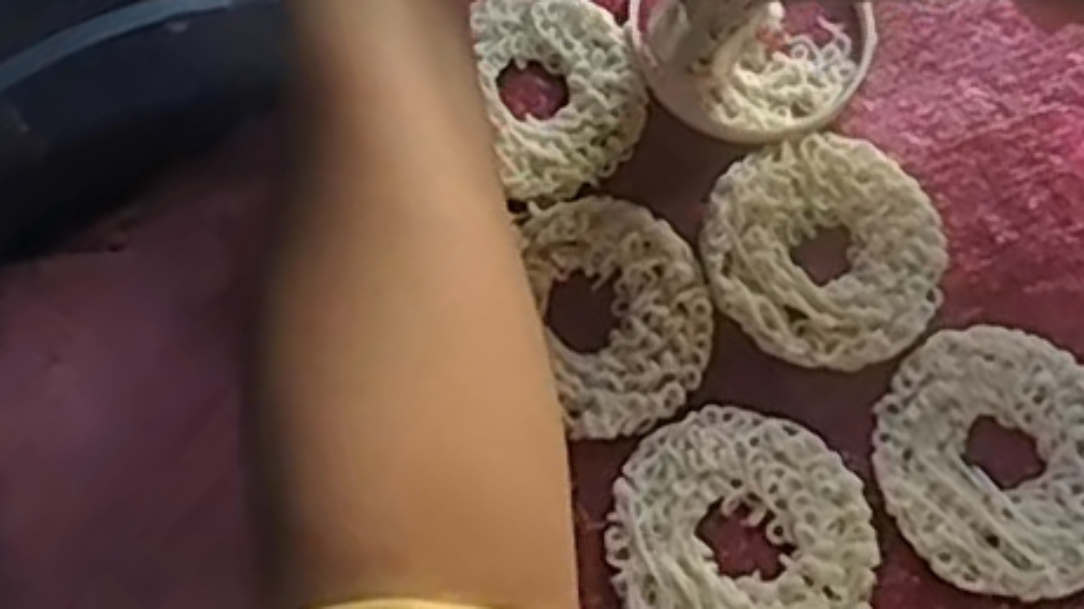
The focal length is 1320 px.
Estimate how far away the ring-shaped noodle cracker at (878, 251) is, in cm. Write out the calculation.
Opposite edges: (700, 251), (949, 251)
Actual span ≈ 8.3 cm
Span in pixels = 949 - 700 = 249 px
Distance from the camera = focal length · actual span / span in pixels = 1320 · 8.3 / 249 = 44.0 cm
